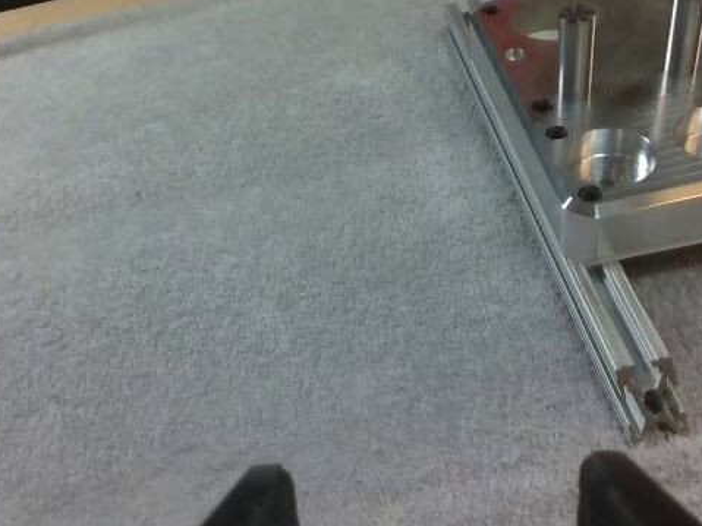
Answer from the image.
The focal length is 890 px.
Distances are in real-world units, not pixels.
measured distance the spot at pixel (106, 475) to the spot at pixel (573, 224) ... 22.9 cm
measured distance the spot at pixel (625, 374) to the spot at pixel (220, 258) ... 21.7 cm
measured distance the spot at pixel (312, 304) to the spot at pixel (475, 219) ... 9.8 cm
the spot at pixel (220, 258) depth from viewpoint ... 47.3 cm
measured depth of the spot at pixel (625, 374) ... 36.3 cm
